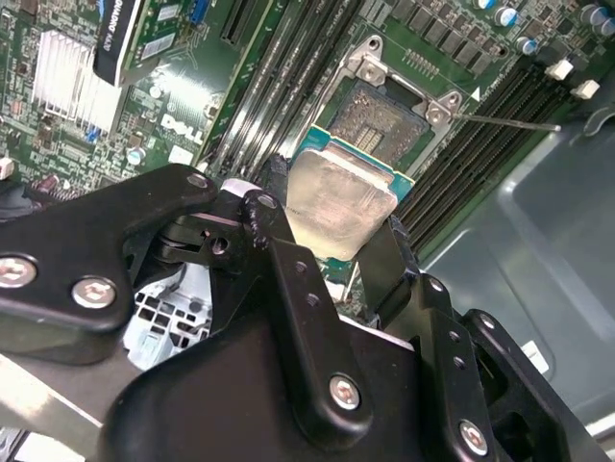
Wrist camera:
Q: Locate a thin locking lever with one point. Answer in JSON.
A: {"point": [508, 123]}
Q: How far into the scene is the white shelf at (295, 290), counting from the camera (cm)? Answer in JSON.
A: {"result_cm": null}
